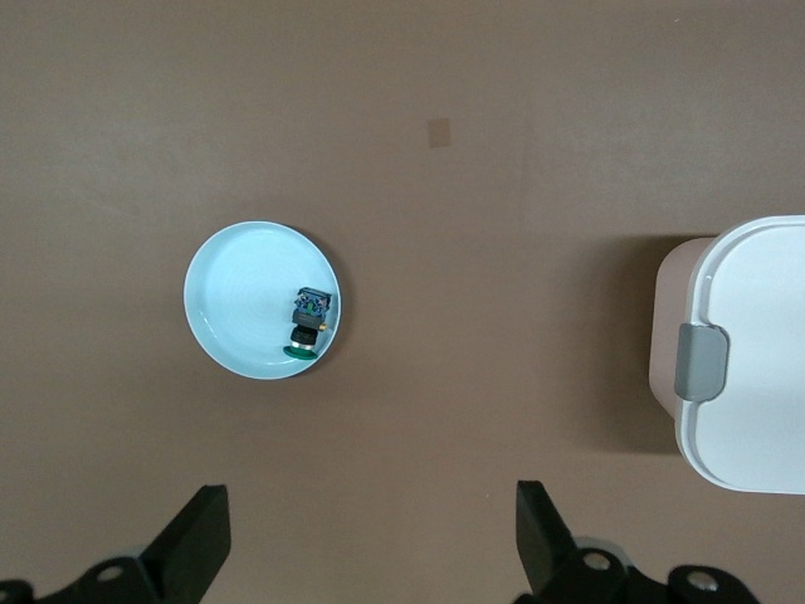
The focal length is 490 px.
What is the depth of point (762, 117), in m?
0.501
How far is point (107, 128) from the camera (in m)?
0.553
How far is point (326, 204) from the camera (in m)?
0.550
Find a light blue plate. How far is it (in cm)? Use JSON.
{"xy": [244, 279], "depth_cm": 57.0}
